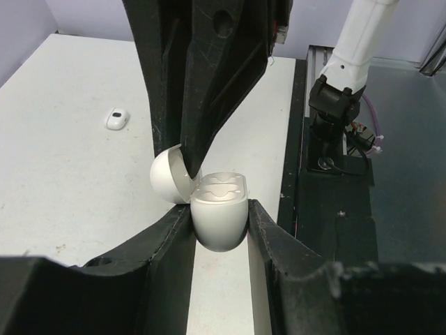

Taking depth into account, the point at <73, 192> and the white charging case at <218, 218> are 532mm apart.
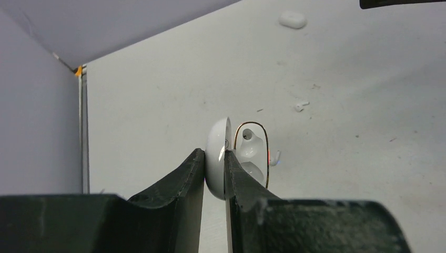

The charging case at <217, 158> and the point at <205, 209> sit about 304mm from each other.
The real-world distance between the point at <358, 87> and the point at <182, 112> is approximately 371mm.
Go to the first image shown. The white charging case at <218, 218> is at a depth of 116mm.
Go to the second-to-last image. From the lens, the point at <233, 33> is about 114mm away.
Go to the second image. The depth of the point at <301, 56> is 511mm.
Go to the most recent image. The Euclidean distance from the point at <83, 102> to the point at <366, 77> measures 688mm.
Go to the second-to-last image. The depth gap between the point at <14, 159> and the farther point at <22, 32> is 177mm.
